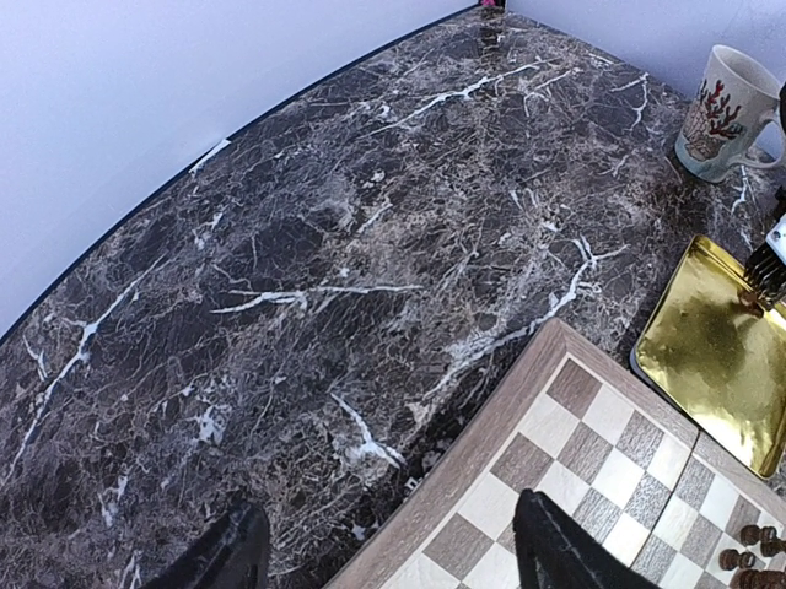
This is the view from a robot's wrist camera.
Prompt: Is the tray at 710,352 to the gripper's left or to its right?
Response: right

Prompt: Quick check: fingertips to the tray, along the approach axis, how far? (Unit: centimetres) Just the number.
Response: 17.4

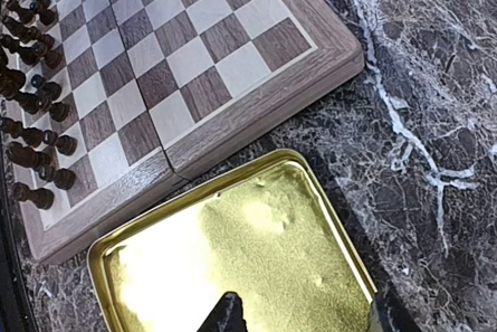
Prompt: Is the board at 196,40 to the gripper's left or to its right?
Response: left

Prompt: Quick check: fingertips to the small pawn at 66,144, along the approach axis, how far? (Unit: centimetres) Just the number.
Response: 14.9

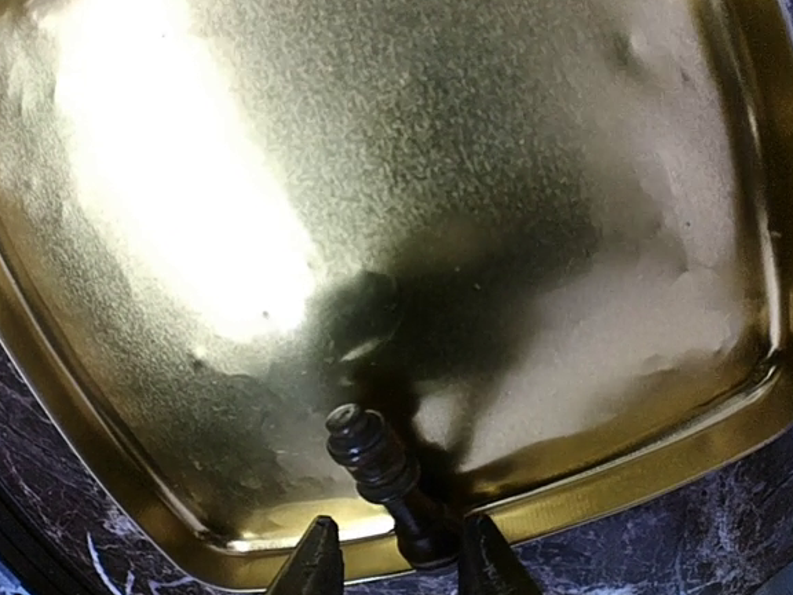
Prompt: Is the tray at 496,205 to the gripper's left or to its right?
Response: right

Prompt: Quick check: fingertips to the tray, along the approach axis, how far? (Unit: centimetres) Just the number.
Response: 1.9

